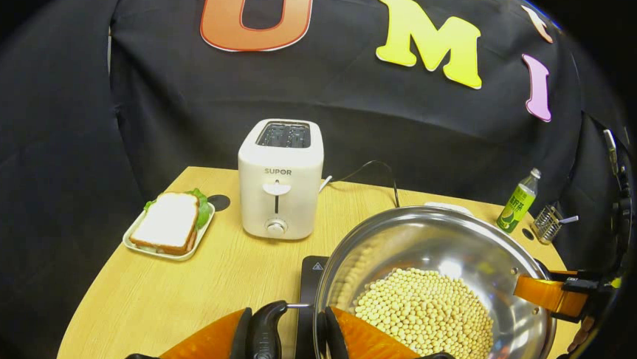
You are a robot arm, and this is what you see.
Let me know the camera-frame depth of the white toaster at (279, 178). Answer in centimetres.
roughly 29.4 cm

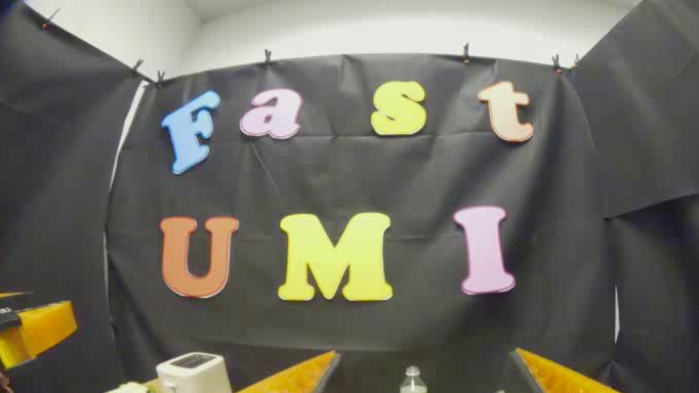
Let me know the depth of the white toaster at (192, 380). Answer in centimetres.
roughly 61.7 cm

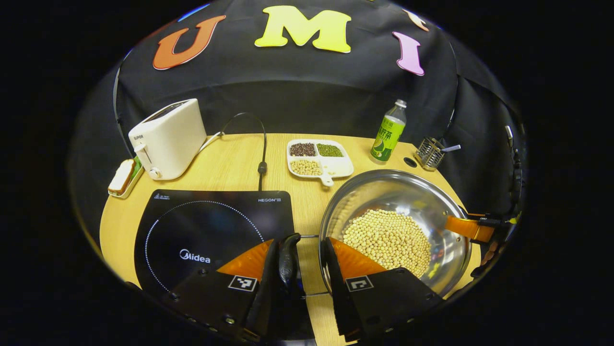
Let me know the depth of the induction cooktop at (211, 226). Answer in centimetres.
roughly 14.9 cm

